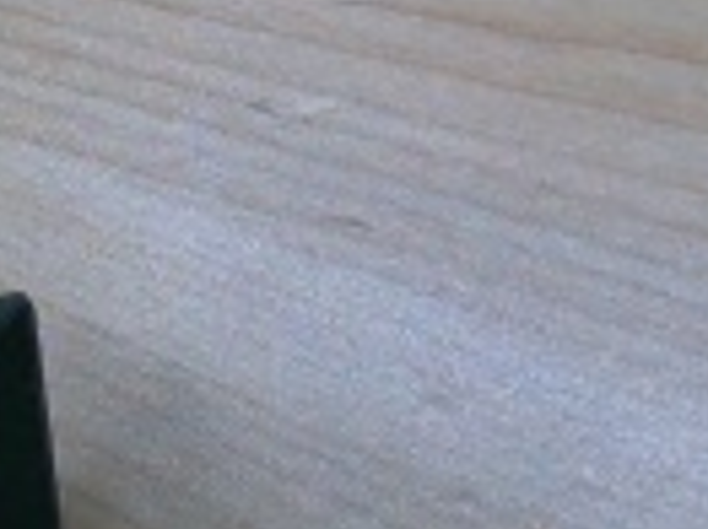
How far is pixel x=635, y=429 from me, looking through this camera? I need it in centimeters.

10.3 cm

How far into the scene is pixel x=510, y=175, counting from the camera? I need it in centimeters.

11.6 cm

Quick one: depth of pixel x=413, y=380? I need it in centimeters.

10.6 cm

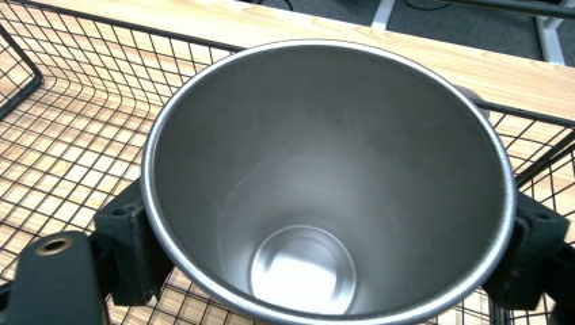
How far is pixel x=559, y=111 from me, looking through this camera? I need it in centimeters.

23.7 cm

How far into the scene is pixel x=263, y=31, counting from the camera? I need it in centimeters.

29.2 cm

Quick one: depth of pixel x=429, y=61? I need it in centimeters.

27.0 cm

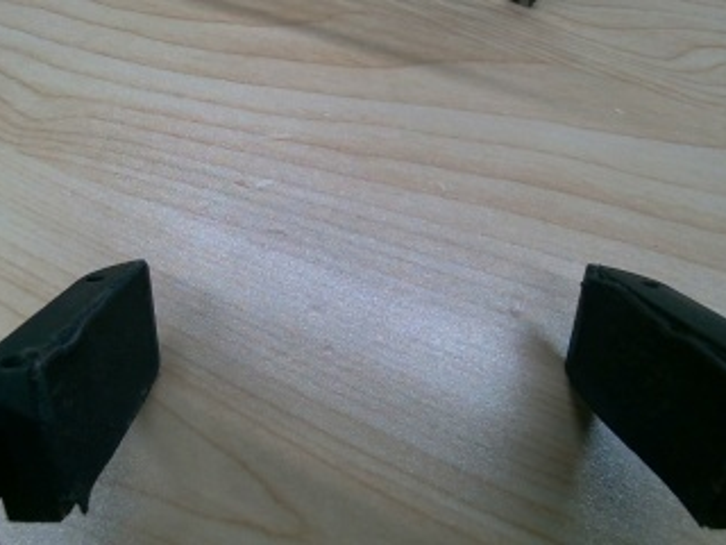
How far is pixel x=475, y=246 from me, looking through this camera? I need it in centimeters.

11.5 cm

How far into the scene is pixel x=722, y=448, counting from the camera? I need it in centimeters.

6.2 cm

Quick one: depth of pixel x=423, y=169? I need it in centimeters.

12.4 cm

